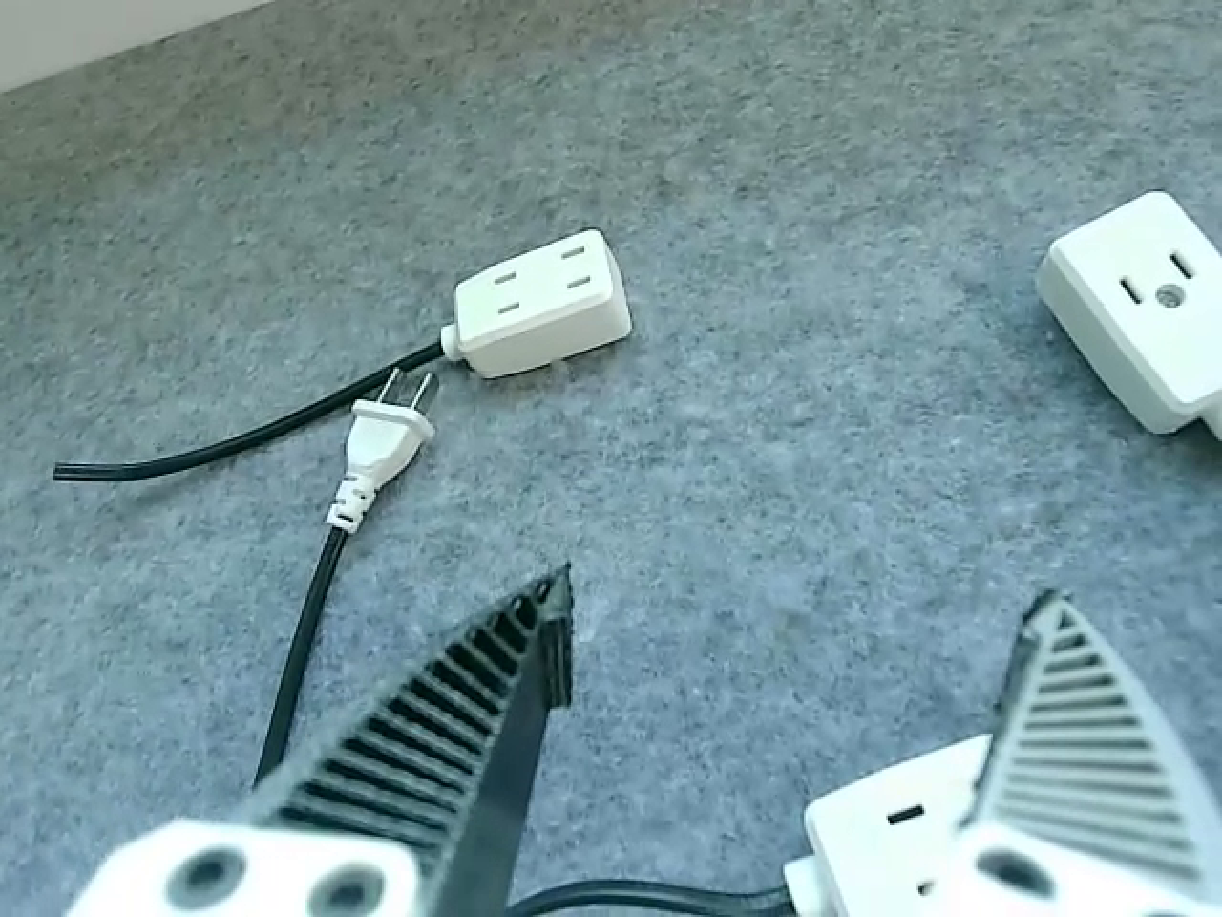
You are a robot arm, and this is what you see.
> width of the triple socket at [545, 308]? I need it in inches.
1.2 inches
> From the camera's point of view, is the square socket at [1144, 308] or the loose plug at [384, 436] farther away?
The loose plug
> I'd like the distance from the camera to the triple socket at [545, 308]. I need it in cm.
23.6 centimeters
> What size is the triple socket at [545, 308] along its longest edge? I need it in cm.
5.0 centimeters
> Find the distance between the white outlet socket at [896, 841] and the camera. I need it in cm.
15.5 centimeters
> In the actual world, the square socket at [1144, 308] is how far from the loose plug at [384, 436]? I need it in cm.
18.9 centimeters
